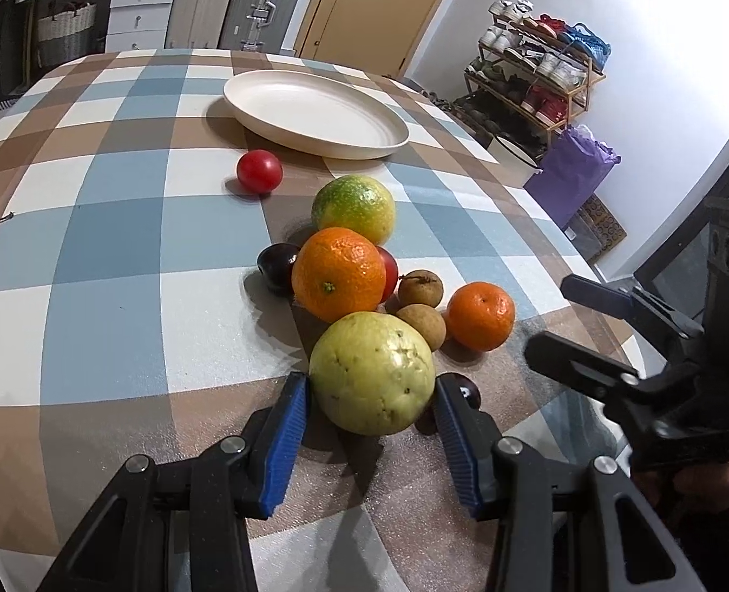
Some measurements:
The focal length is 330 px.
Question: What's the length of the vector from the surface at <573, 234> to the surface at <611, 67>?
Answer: 91.4 cm.

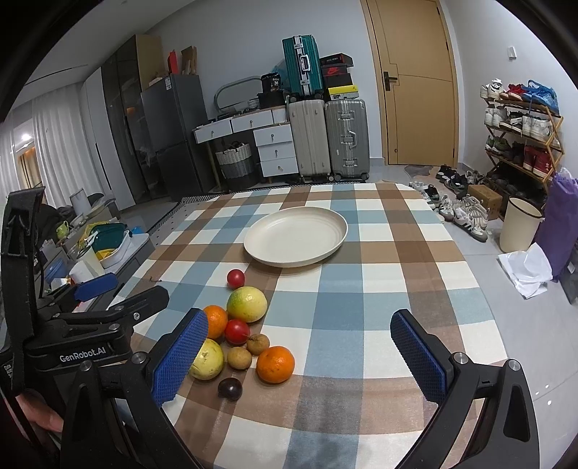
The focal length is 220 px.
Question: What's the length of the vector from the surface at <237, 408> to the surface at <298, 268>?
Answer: 23.5 cm.

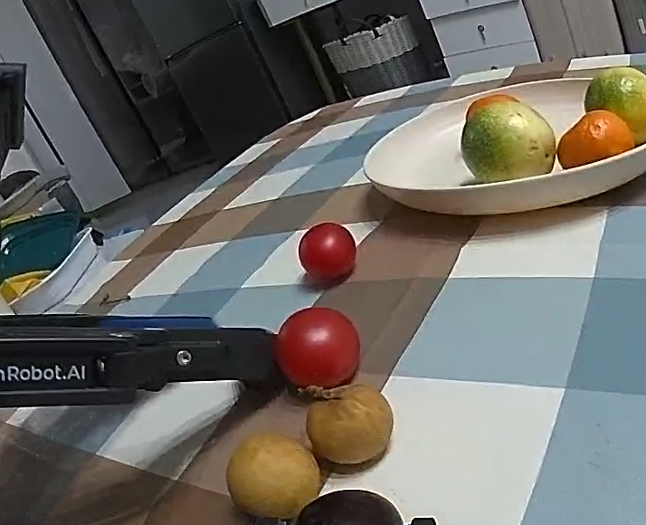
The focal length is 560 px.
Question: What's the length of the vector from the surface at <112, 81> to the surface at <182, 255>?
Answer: 280.5 cm.

